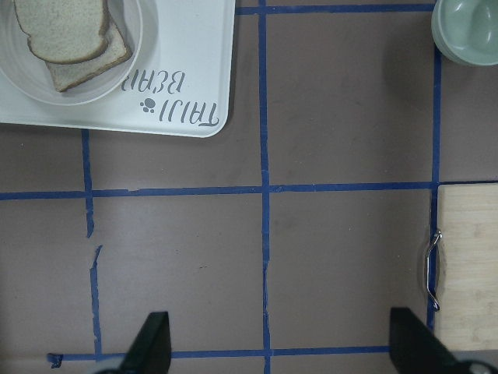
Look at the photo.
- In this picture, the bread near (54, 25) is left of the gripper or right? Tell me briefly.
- Going by the photo, left.
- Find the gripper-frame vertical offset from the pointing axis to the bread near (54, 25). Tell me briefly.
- 22.1 centimeters up in the wrist view.
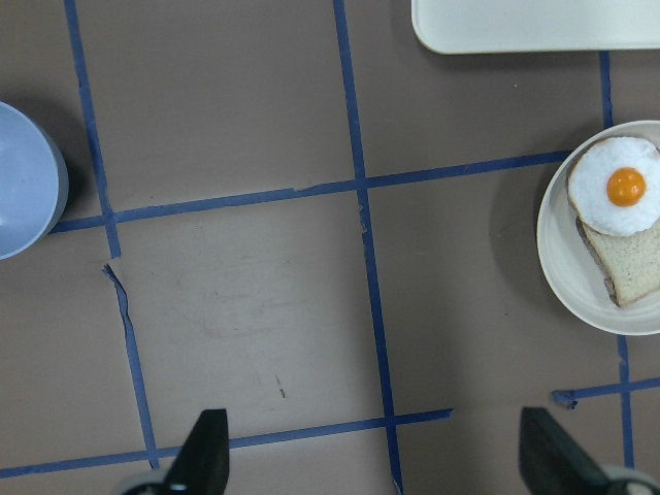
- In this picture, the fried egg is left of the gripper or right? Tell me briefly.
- Going by the photo, right.
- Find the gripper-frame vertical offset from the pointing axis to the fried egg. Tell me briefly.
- 9.1 centimeters up in the wrist view.
